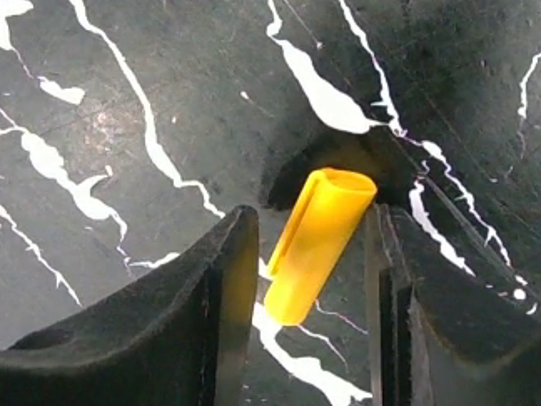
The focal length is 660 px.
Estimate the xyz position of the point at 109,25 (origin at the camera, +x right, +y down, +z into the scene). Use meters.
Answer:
(-0.036, -0.040, 0.149)

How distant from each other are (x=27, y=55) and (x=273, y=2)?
0.204 feet

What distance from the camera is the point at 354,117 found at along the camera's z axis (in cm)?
14.2

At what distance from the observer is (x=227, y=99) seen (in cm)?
14.9

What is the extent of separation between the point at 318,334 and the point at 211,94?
67 millimetres

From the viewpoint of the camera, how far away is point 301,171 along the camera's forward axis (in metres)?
0.152

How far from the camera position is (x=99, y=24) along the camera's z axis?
14.9cm

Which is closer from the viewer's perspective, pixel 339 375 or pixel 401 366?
pixel 401 366

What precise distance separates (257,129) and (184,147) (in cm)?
1.9

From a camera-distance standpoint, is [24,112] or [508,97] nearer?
[508,97]

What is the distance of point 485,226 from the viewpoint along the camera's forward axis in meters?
0.144

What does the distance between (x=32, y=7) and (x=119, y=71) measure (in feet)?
0.079

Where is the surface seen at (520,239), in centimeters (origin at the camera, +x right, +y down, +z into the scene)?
(5.6, 0.8, 14.3)

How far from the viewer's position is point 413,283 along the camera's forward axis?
94mm

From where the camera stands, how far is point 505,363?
0.139ft

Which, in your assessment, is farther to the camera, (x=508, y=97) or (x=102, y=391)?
(x=508, y=97)

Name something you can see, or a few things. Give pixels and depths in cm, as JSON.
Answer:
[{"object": "yellow pen cap", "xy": [321, 218], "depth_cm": 14.5}]

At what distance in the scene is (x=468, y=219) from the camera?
0.476 ft
